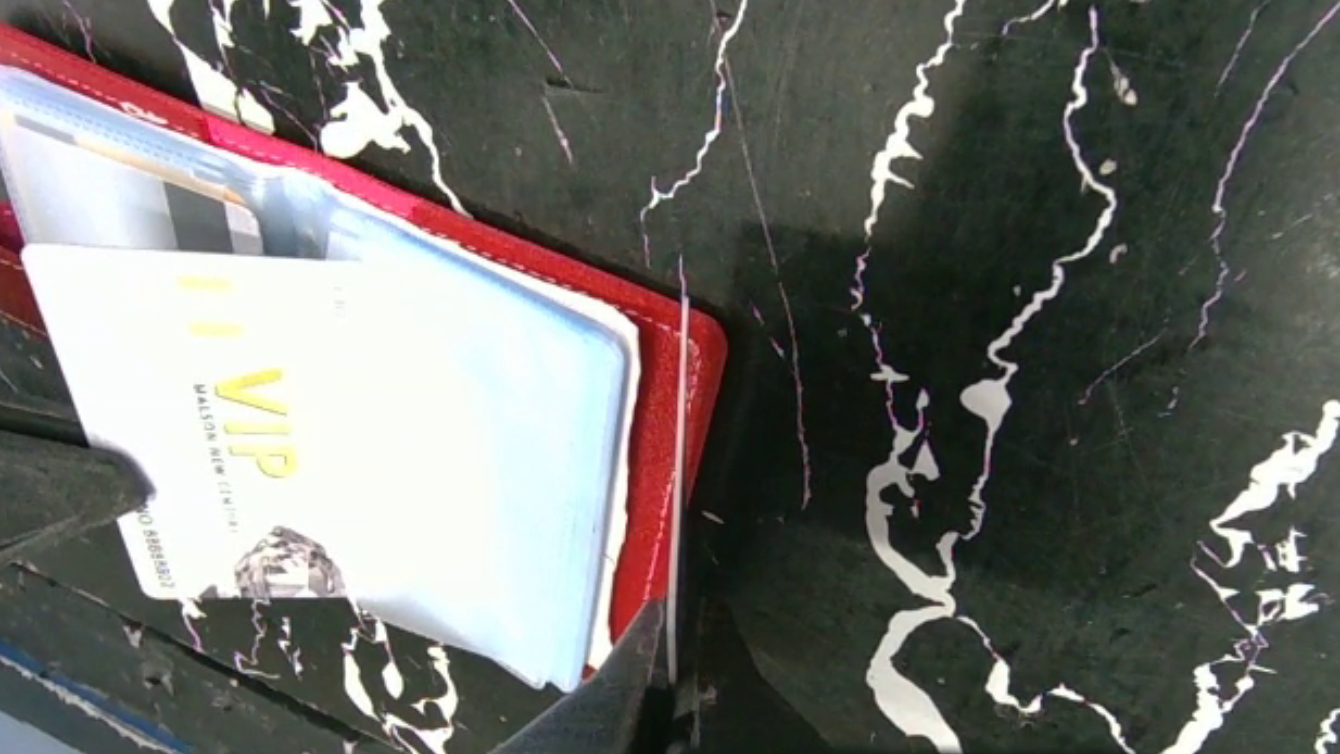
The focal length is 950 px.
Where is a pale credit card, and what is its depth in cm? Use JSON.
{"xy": [361, 411], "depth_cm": 17.8}
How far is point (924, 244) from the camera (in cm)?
12.9
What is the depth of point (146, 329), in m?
0.16
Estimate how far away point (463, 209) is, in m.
0.16
